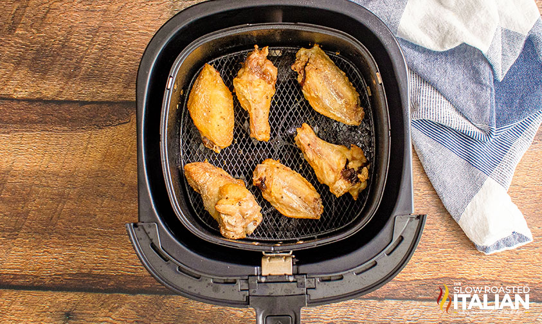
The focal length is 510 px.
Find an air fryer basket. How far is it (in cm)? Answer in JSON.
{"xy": [282, 134], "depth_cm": 49.9}
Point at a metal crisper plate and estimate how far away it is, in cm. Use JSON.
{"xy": [280, 147], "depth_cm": 49.8}
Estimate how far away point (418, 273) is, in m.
0.544
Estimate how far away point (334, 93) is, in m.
0.485
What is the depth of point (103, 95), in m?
0.545
